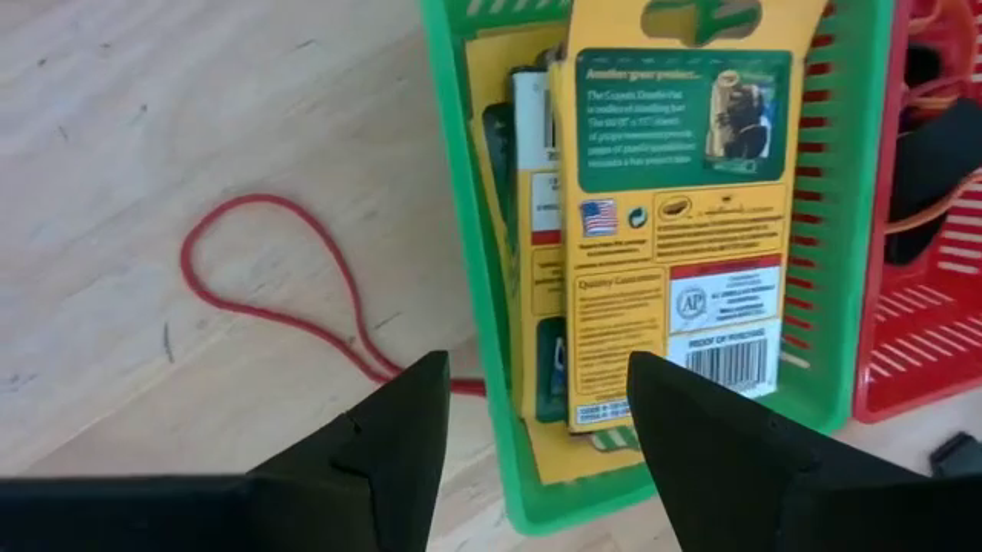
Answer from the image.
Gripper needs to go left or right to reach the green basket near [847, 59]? Hmm, right.
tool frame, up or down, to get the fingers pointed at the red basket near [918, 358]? To aim directly at the red basket near [918, 358], the end effector must shift, in its own frame, down.
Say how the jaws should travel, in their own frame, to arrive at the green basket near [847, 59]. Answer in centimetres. Go 8.0 cm right, 6.6 cm up and 4.1 cm forward.
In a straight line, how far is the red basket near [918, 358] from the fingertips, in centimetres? 16.1 cm, roughly.
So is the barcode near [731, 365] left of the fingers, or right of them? I'm going with right.
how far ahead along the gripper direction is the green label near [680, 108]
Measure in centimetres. That'd be 3.5 cm.
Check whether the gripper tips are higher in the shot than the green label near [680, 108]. No.
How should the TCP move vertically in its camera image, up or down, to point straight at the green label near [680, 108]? In the picture, up.
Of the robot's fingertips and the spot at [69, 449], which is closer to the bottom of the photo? The spot at [69, 449] is nearer the bottom of the photo than the robot's fingertips.
